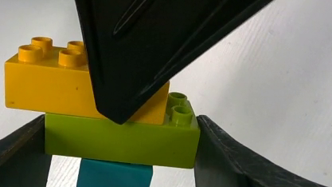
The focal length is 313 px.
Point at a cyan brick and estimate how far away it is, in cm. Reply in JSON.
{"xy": [112, 181], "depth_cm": 13.5}
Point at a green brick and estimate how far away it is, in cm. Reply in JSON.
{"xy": [118, 141], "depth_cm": 12.8}
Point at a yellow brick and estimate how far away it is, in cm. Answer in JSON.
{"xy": [46, 83], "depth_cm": 12.1}
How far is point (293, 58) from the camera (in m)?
0.332
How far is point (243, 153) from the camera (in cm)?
9.8
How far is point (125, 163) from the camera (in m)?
0.134
